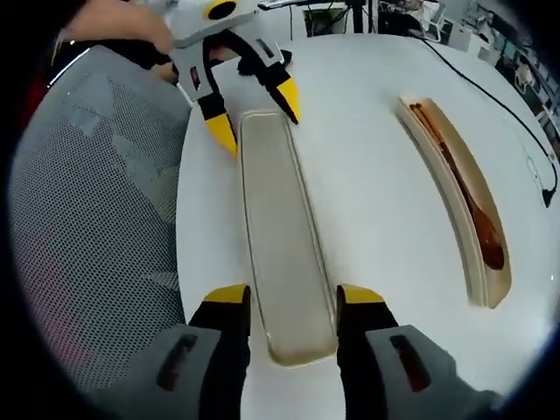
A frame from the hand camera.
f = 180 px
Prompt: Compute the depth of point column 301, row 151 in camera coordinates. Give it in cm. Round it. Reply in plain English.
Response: The distance from the camera to point column 301, row 151 is 18 centimetres.

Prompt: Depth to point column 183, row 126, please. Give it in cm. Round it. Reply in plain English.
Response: The camera sees point column 183, row 126 at a depth of 26 centimetres.

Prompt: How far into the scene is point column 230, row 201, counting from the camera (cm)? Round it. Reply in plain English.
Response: Looking through the camera, point column 230, row 201 is about 17 centimetres away.

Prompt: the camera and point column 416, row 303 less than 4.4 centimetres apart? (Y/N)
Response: N

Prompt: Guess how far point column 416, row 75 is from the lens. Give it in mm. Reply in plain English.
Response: Seen from the camera, point column 416, row 75 lies at a depth of 200 millimetres.

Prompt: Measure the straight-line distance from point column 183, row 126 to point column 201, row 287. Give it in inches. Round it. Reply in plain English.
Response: The actual distance between point column 183, row 126 and point column 201, row 287 is close to 10 inches.

